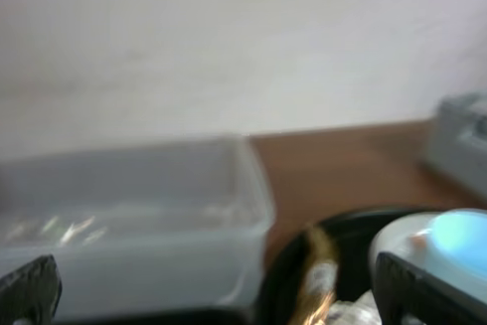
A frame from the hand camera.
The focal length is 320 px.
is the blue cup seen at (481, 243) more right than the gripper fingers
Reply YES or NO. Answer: YES
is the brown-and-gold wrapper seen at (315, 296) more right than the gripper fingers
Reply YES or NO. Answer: YES
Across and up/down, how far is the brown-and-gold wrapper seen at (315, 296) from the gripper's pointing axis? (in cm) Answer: right 8.2 cm, then down 15.1 cm
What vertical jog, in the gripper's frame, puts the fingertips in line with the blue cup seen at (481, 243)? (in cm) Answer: down 10.6 cm
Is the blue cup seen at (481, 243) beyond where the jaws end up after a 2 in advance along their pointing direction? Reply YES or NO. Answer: YES
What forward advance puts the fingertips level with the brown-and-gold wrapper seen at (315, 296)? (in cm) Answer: 11.9 cm
